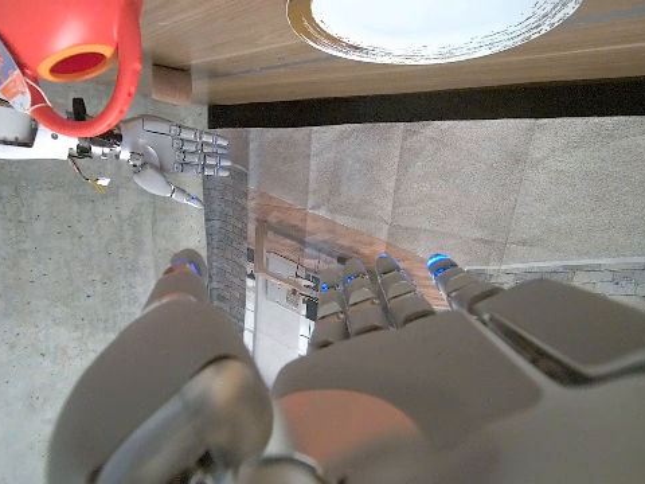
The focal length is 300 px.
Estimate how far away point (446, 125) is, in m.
0.56
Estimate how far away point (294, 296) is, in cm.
87.3
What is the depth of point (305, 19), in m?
0.33
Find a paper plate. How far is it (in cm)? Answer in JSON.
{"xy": [414, 32], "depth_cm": 36.2}
